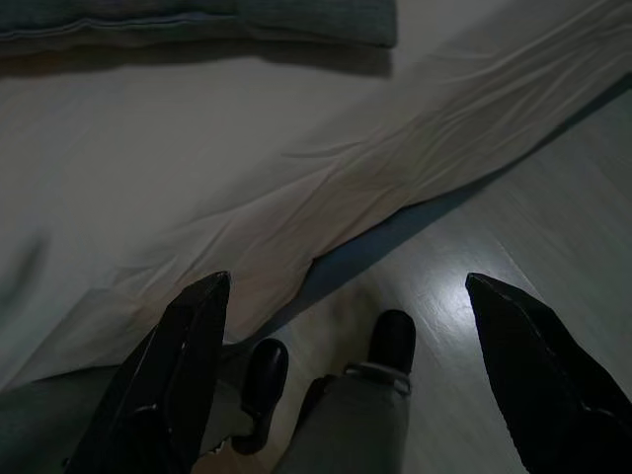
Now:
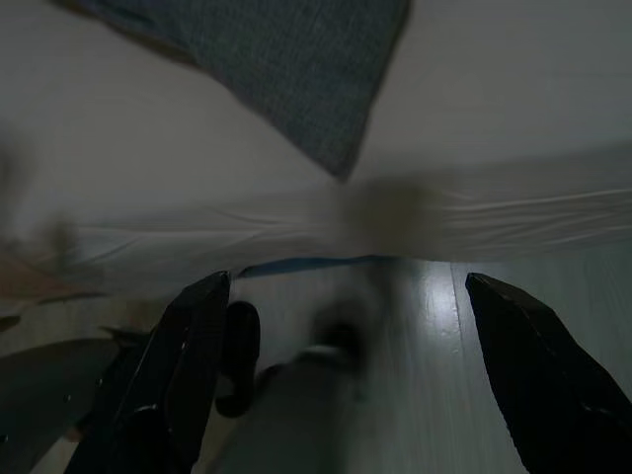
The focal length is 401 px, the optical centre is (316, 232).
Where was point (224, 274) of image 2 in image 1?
on the gripper
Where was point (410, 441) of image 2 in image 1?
hidden
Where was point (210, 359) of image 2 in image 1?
on the gripper
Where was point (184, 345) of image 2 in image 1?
on the gripper
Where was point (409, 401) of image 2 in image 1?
hidden
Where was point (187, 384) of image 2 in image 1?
on the gripper
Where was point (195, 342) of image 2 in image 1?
on the gripper
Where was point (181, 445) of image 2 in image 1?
on the gripper
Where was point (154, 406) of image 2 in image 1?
on the gripper
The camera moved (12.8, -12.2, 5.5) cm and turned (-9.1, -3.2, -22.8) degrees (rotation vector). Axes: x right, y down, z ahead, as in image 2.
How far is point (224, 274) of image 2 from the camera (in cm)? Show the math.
Match in image 1: it moves with the camera, so can't triangulate
Estimated depth ≈ 10.7 cm
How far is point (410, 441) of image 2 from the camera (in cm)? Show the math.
Match in image 1: hidden, so can't triangulate
Estimated depth ≈ 56.6 cm
